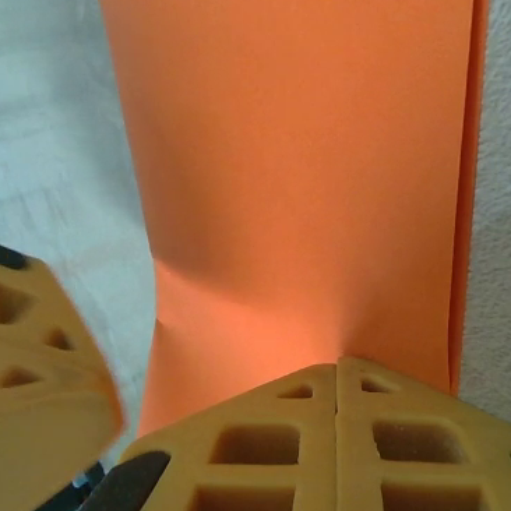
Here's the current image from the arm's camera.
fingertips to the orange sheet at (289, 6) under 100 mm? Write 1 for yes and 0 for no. 1
